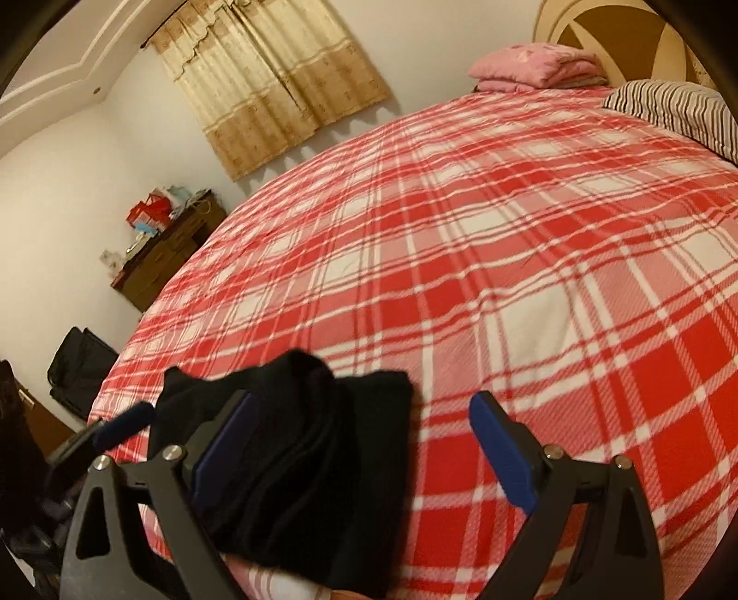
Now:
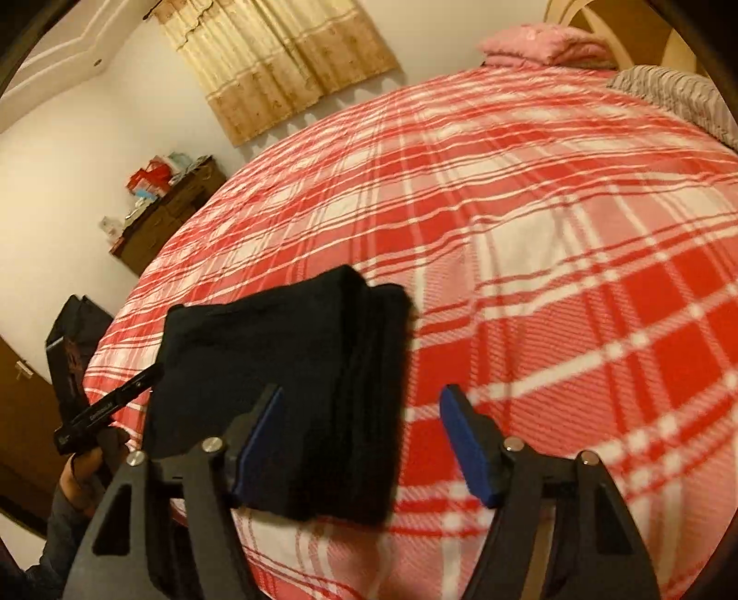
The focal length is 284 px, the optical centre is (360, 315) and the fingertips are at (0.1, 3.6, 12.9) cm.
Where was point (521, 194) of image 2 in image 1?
[530, 257]
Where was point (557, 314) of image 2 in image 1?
[566, 407]
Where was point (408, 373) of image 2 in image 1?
[416, 464]
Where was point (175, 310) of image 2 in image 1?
[171, 374]
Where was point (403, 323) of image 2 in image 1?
[406, 413]
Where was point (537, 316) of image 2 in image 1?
[545, 410]
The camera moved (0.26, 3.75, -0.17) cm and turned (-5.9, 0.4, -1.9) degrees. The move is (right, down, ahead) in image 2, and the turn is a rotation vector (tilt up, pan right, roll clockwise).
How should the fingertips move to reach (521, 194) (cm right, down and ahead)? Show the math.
In image 1: (530, 257)
Lens distortion: too large to triangulate
Depth by eye ≈ 18.4 cm
Right of the camera ≈ 12.9 cm
Down from the camera ≈ -9.7 cm
Offset = (right, down, depth) - fingertips = (12.9, -9.7, 18.4) - (0.1, 3.6, 12.9) = (12.8, -13.3, 5.5) cm
Would closing now pinch that exact spot? no
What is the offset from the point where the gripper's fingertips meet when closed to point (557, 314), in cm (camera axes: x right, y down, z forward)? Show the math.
In image 1: (566, 407)
Lens distortion: too large to triangulate
Depth by eye ≈ 11.1 cm
Right of the camera ≈ 9.4 cm
Down from the camera ≈ -0.1 cm
Offset = (right, down, depth) - fingertips = (9.4, -0.1, 11.1) - (0.1, 3.6, 12.9) = (9.3, -3.7, -1.8) cm
Would closing now pinch that exact spot? no
